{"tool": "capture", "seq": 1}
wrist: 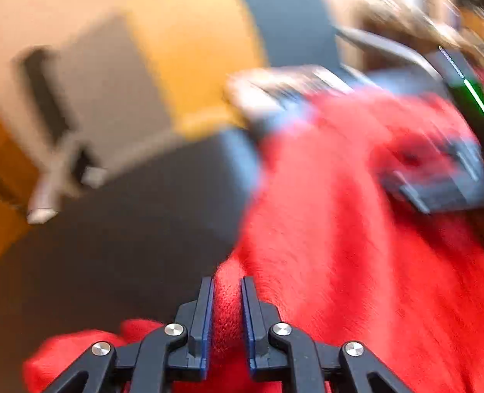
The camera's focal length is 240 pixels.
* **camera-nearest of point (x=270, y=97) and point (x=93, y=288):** point (x=93, y=288)
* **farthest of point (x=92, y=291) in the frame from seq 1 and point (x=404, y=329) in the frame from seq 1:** point (x=92, y=291) in the frame from seq 1
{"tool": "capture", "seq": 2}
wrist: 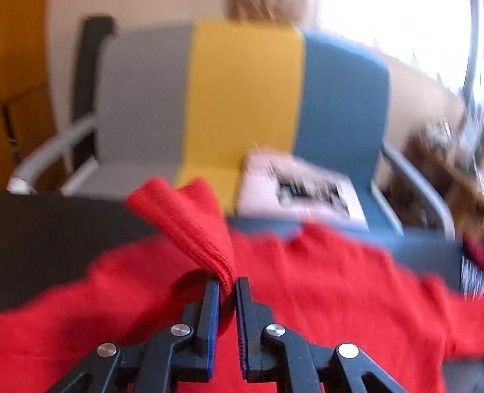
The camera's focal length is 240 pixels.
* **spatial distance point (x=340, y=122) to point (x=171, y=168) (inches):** 24.7
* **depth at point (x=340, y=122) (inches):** 29.8
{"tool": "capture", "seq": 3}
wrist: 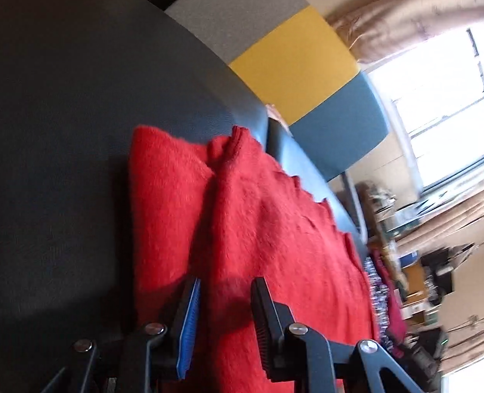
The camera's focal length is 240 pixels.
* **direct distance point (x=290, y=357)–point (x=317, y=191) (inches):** 17.8
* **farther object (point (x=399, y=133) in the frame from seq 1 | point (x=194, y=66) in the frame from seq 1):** point (x=194, y=66) in the frame from seq 1
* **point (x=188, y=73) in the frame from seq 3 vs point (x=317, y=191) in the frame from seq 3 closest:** point (x=188, y=73) in the frame from seq 3
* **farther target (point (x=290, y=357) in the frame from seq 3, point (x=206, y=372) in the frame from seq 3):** point (x=206, y=372) in the frame from seq 3
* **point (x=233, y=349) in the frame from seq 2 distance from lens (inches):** 7.1
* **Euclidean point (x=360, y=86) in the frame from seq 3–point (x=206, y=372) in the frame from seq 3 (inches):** 44.9
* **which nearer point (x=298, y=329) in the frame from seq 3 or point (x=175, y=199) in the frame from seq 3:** point (x=298, y=329) in the frame from seq 3
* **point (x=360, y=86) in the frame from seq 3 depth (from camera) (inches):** 35.2
